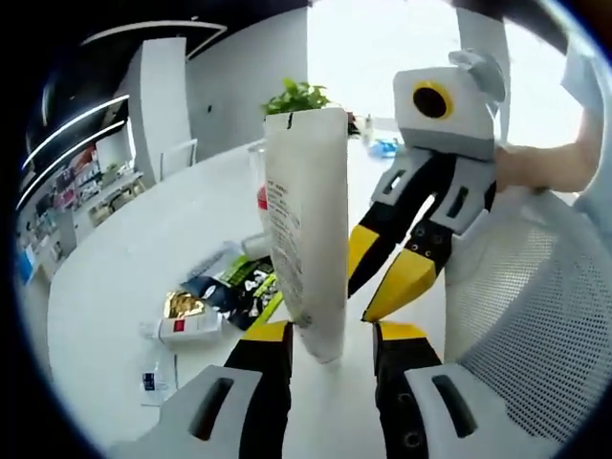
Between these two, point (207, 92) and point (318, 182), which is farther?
point (207, 92)

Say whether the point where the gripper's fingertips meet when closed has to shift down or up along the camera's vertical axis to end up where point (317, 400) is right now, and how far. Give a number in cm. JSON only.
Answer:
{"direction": "down", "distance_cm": 8.8}

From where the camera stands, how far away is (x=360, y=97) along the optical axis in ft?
6.047

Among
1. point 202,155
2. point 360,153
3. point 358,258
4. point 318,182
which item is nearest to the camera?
point 318,182

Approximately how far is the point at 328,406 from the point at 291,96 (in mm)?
1061

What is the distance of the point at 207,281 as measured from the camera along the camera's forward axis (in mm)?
237

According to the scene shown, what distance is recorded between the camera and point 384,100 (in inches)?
70.49

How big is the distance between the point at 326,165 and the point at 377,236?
2.81 inches

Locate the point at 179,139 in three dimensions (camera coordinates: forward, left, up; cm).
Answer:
(187.7, 189.7, 124.1)

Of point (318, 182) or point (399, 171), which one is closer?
point (318, 182)

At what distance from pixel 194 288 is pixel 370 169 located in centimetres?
56.0

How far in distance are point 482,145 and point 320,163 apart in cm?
10.7

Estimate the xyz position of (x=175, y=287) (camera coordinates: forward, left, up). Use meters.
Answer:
(0.228, 0.220, -0.076)

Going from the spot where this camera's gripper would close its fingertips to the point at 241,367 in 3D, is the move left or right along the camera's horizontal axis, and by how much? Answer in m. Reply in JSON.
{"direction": "left", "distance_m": 0.031}

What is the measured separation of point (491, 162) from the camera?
9.5 centimetres

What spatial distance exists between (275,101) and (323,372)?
1021 millimetres

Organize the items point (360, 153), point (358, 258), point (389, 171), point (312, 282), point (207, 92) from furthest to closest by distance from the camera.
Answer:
1. point (207, 92)
2. point (360, 153)
3. point (389, 171)
4. point (358, 258)
5. point (312, 282)

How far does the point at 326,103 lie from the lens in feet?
2.786

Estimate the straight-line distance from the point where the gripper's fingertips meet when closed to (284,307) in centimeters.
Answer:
10.1

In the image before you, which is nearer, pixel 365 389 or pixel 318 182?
pixel 318 182

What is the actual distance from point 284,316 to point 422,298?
157 millimetres

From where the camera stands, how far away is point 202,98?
208.9cm

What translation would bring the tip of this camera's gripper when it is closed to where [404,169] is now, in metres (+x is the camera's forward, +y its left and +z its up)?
(0.012, -0.061, 0.099)

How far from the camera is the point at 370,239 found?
123mm

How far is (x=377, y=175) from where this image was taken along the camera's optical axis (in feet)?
1.810

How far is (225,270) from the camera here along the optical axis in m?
0.256

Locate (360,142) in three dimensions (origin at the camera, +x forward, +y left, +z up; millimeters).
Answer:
(1037, -193, 521)
